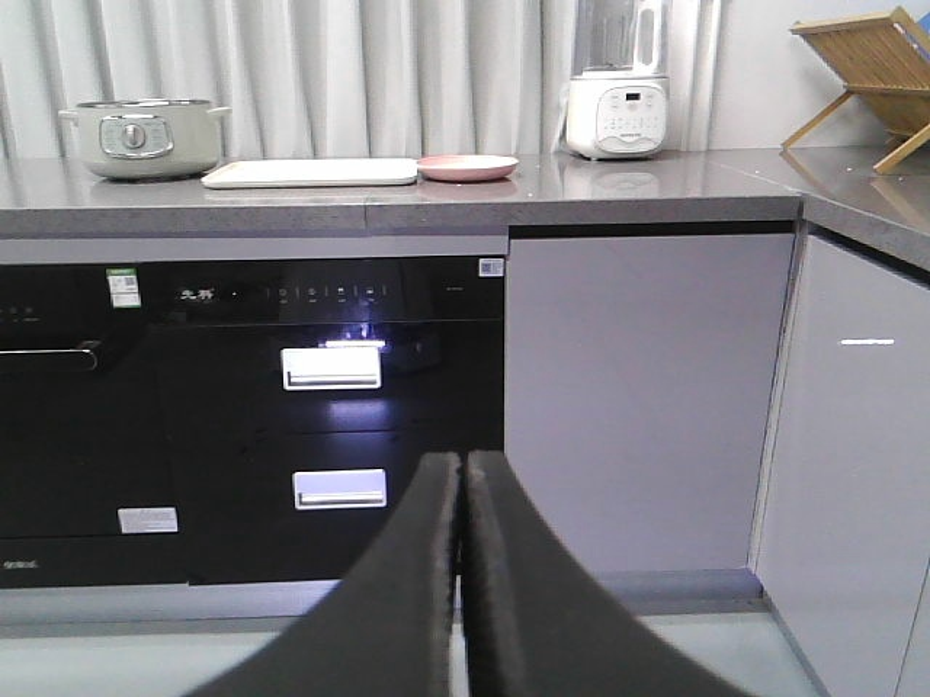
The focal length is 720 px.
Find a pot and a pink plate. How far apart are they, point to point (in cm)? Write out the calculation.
Pot: at (147, 138), depth ≈ 128.8 cm
Pink plate: at (443, 167), depth ≈ 128.7 cm
Gap in the image plane ≈ 52.8 cm
Depth gap = 128.8 − 128.7 = 0.1 cm
Distance = √(gap in the image plane² + depth gap²) = √(52.8² + 0.1²) = 52.8 cm
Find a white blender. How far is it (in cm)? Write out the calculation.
Pixel: (618, 87)
Edges: (571, 79), (667, 79)
Apparent span = 667 − 571 = 96 px
True span ≈ 19.8 cm
Distance = focal length × true span / apparent span = 720 × 19.8 / 96 = 148.5 cm
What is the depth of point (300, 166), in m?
1.459
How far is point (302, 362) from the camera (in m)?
1.224
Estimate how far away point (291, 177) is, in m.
1.302
